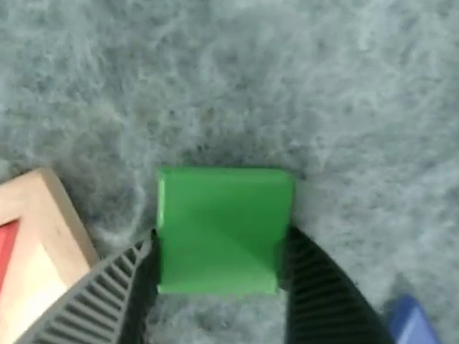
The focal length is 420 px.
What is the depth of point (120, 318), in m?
0.089
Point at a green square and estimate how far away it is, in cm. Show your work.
Pixel: (223, 216)
Edge pixels: (157, 229), (285, 231)
Size in pixels = √((285 - 157)² + (231 - 229)²) = 128 px
Actual size ≈ 3.5 cm
Distance from the camera = focal length · actual size / size in pixels = 420 · 3.5 / 128 = 11.5 cm
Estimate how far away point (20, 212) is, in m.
0.112
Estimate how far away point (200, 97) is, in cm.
11.2
